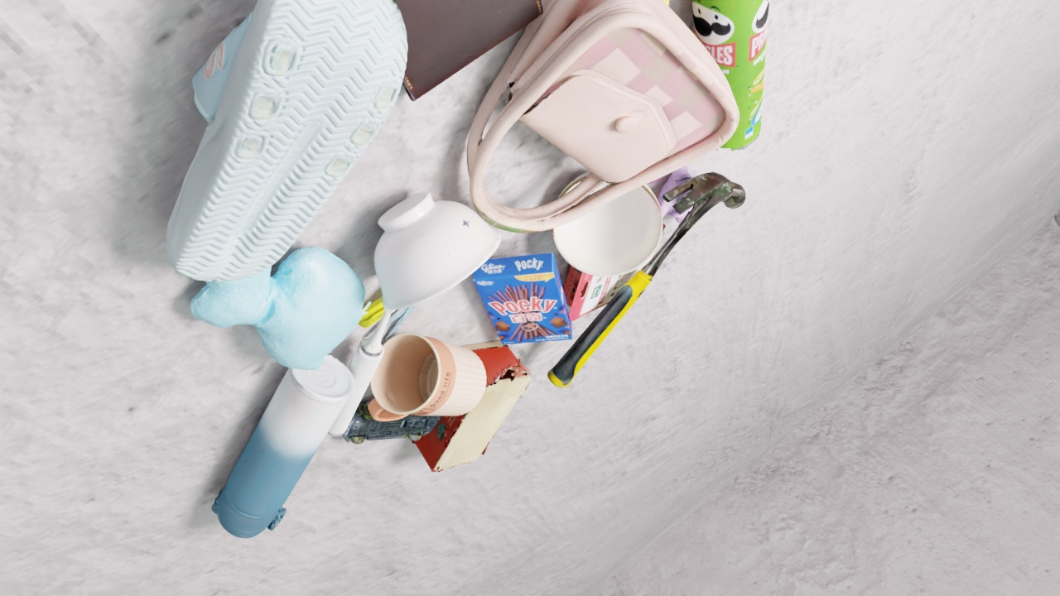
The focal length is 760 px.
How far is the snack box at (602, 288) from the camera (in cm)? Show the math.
Opposite edges: (563, 285), (674, 229)
True span ≈ 14.9 cm
Apparent span = √((674 - 563)² + (285 - 229)²) = 124 px
Distance = focal length · true span / apparent span = 760 · 14.9 / 124 = 91.3 cm
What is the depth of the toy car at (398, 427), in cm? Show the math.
Opposite edges: (354, 414), (429, 432)
True span ≈ 8.9 cm
Apparent span = √((429 - 354)² + (432 - 414)²) = 77 px
Distance = focal length · true span / apparent span = 760 · 8.9 / 77 = 87.8 cm
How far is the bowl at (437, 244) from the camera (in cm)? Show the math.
Opposite edges: (374, 249), (496, 249)
True span ≈ 10.3 cm
Apparent span = 496 - 374 = 122 px
Distance = focal length · true span / apparent span = 760 · 10.3 / 122 = 64.2 cm
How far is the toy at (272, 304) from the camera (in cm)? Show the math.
Opposite edges: (208, 282), (332, 350)
True span ≈ 11.6 cm
Apparent span = √((332 - 208)² + (350 - 282)²) = 141 px
Distance = focal length · true span / apparent span = 760 · 11.6 / 141 = 62.5 cm
